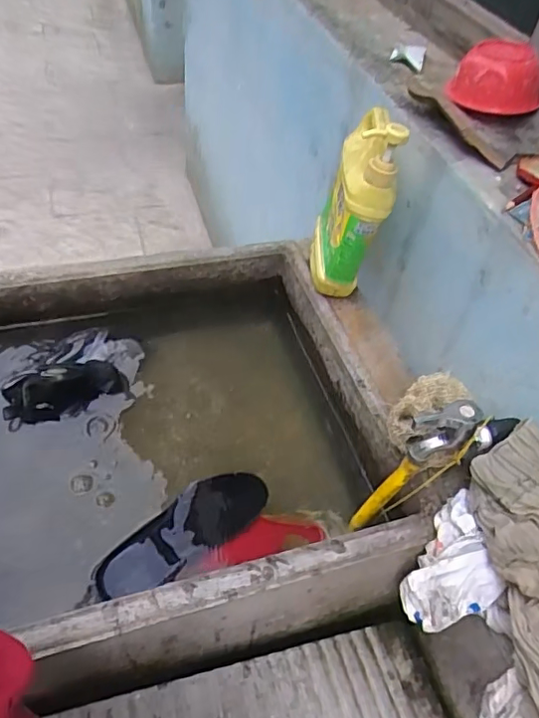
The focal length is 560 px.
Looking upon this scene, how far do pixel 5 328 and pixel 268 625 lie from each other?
51.9 centimetres

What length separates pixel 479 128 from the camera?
2.039ft

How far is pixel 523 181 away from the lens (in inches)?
23.26

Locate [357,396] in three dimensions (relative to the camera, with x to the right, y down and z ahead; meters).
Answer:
(0.107, 0.045, 0.680)

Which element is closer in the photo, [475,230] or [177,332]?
[475,230]

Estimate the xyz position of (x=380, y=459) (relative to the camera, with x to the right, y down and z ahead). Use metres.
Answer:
(0.129, 0.118, 0.652)

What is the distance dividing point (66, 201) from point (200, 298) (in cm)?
134.8

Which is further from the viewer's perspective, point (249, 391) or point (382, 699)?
point (249, 391)

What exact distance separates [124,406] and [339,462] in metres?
0.292

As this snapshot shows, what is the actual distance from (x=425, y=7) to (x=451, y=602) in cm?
82.3

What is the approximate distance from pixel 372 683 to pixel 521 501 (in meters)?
0.256

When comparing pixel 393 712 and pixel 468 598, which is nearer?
pixel 468 598

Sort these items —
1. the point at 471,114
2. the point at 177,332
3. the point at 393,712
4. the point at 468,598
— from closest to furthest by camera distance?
the point at 468,598 → the point at 393,712 → the point at 471,114 → the point at 177,332

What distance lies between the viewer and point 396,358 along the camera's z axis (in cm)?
72.5

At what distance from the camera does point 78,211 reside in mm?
1916

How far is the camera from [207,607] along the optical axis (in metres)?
0.498

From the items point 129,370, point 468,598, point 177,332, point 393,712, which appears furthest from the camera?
point 177,332

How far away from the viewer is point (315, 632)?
23.95 inches

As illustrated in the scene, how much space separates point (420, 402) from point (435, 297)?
0.155m

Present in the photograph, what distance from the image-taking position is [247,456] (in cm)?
74.9

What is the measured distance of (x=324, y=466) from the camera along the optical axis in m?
0.743

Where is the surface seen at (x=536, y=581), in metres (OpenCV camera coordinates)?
(0.213, 0.178, 0.448)

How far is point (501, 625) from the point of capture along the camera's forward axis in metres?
0.493
